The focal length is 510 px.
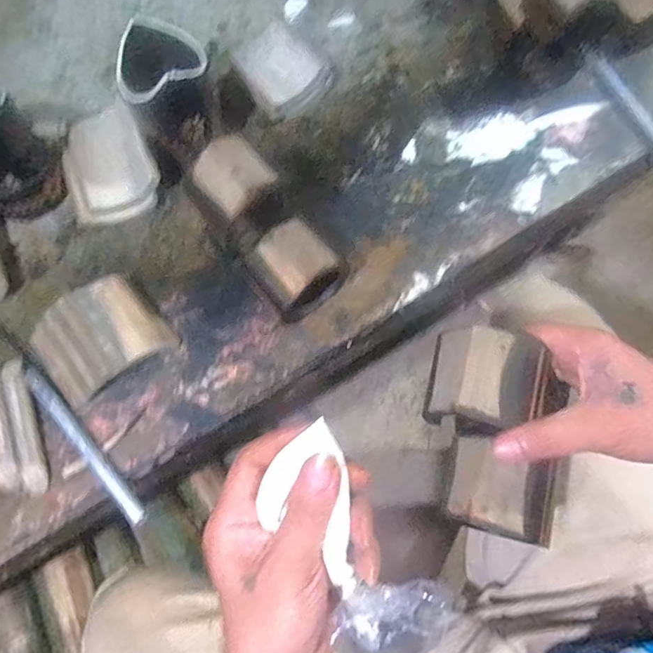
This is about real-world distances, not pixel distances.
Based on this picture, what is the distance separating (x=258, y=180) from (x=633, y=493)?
1.332 feet

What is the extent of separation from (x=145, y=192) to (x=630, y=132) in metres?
0.496

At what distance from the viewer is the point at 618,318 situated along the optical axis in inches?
39.44

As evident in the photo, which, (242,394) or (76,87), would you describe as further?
(76,87)

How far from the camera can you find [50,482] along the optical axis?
42.5cm

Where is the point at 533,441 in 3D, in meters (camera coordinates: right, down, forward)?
(0.122, 0.068, 0.302)

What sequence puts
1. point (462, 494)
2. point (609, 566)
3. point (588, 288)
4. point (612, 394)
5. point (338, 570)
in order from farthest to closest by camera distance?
1. point (588, 288)
2. point (609, 566)
3. point (462, 494)
4. point (612, 394)
5. point (338, 570)

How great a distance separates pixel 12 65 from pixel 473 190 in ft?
1.784

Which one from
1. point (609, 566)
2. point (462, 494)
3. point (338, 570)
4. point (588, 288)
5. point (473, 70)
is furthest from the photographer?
point (588, 288)

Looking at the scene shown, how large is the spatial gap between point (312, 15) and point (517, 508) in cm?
55.7

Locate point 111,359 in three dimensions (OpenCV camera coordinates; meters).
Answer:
(-0.181, 0.028, 0.430)

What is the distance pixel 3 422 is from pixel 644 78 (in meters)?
0.704

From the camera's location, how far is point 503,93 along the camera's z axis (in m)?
0.543

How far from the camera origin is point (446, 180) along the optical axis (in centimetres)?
51.8

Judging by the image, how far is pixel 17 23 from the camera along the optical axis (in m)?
0.608

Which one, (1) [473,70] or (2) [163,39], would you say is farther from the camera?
(1) [473,70]

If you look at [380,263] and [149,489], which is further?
[380,263]

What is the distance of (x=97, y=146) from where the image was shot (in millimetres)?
513

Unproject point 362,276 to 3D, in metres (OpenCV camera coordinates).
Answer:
(0.035, -0.048, 0.487)

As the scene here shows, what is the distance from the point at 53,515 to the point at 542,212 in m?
0.522

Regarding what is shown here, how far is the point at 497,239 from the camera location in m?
0.492

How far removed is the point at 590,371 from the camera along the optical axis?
1.023 ft

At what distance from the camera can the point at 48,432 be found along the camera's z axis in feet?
1.433
